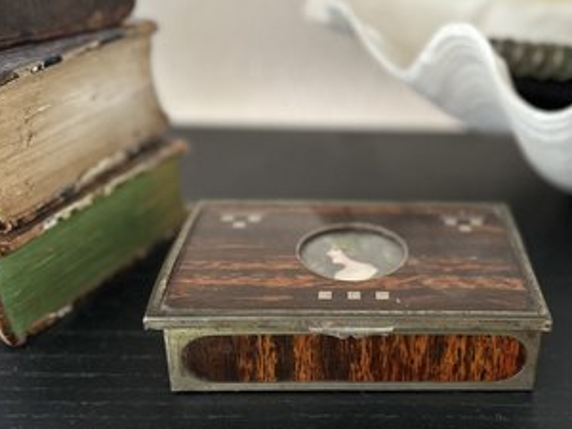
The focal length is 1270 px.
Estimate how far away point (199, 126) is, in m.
0.672
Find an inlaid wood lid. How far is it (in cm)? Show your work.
Pixel: (347, 269)
Edge pixels: (164, 265), (531, 269)
Span in pixels = √((531 − 164)² + (269 − 265)²) = 367 px
Actual span ≈ 13.5 cm
Distance = focal length × actual span ÷ span in pixels = 1270 × 13.5 ÷ 367 = 46.7 cm
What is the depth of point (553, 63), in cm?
52.0
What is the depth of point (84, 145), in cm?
50.3
